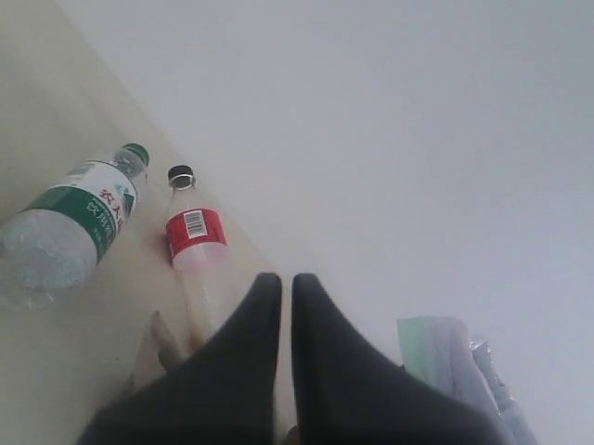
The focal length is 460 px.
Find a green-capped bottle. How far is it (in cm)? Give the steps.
Pixel: (70, 227)
Opposite edges: (44, 191), (100, 260)
Size in the image = √((100 − 44)² + (260 − 191)²) = 89 px
Real size ≈ 6.3 cm
Depth = focal length × real size / size in the image = 460 × 6.3 / 89 = 32.6 cm
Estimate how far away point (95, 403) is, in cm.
32.0
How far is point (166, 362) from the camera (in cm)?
35.7
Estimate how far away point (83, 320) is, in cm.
35.1
